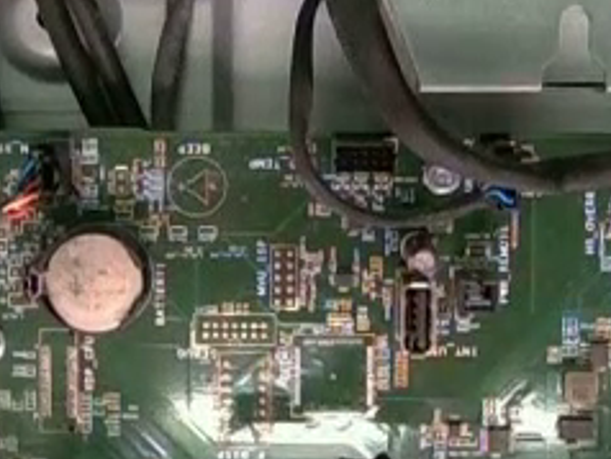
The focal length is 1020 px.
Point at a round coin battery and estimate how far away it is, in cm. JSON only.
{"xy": [96, 275], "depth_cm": 20.4}
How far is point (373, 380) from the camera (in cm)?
21.1
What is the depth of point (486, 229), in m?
0.211
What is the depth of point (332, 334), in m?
0.211
